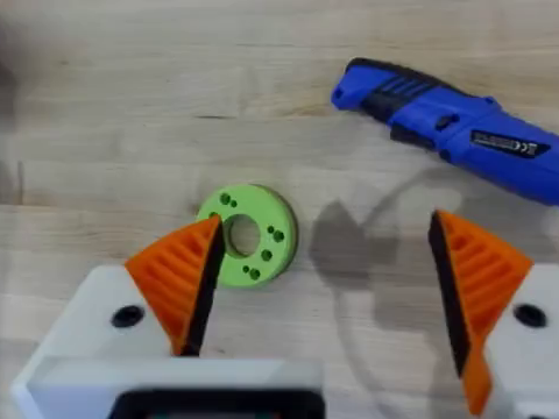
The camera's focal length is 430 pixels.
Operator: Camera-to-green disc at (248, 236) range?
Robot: Seen from the camera, the green disc at (248, 236) lies at a depth of 38.3 centimetres.
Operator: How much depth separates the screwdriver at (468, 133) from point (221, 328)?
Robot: From the camera, point (221, 328) is more distant than the screwdriver at (468, 133) by 11.1 centimetres.
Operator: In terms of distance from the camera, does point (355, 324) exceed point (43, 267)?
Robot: No.
